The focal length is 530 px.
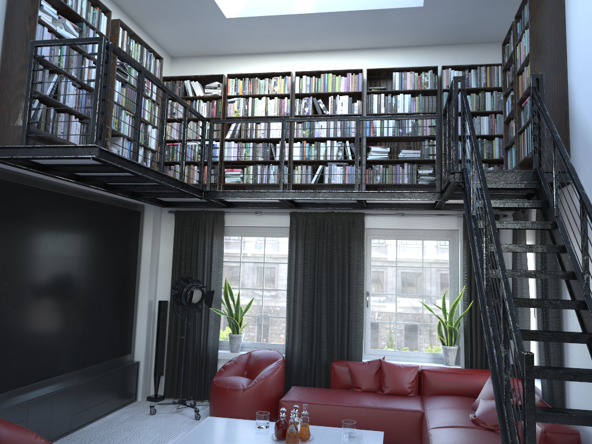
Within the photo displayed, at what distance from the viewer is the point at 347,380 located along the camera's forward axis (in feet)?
19.7

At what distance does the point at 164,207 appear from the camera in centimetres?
705

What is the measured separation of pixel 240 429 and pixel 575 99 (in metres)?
3.97

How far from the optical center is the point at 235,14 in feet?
19.8

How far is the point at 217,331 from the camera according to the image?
672 cm

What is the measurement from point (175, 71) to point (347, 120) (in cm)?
283

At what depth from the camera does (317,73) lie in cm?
663

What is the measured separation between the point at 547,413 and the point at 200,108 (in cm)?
544

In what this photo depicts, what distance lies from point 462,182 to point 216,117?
354 cm

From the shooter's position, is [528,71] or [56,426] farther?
[56,426]

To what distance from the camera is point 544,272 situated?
11.1 feet

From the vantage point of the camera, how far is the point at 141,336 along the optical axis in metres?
6.71

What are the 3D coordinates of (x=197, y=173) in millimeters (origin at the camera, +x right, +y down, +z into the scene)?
(-1265, -617, 6761)

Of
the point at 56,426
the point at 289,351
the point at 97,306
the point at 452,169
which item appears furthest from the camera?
the point at 289,351

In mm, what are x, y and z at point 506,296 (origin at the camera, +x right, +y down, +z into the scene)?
(1041, 369, 2623)

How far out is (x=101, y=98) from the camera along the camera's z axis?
3.97m

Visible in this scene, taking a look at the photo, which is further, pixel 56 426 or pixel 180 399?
pixel 180 399

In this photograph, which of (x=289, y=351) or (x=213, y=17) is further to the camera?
(x=289, y=351)

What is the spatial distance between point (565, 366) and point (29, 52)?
500 centimetres

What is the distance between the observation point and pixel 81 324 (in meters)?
5.54

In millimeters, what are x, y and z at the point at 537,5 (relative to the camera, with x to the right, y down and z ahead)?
(2072, -1861, 4455)

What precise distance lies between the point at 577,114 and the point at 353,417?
3444 millimetres

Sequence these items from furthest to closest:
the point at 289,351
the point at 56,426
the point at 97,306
the point at 289,351
the point at 97,306
the point at 56,426
